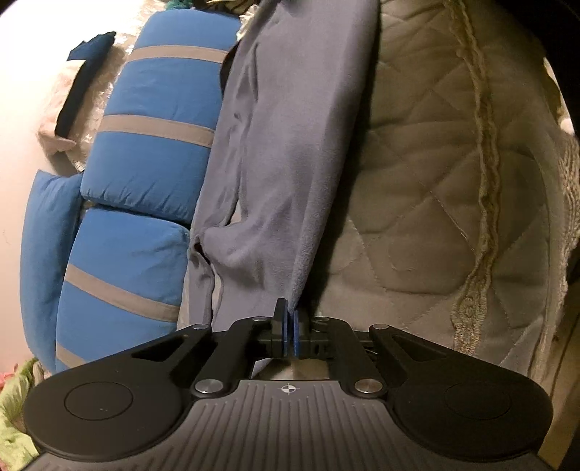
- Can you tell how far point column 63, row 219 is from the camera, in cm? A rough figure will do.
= 54
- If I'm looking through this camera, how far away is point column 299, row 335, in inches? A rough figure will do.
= 4
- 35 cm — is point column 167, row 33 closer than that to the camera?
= nope
